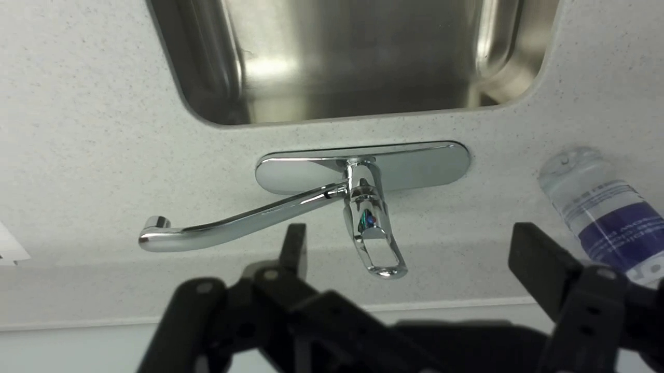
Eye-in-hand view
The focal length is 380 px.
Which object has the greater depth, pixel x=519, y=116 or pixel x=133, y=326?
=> pixel x=133, y=326
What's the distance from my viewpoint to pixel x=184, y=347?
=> 8.6 centimetres
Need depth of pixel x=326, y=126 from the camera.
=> 42.8 centimetres
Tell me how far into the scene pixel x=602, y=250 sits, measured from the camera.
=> 39.6 centimetres
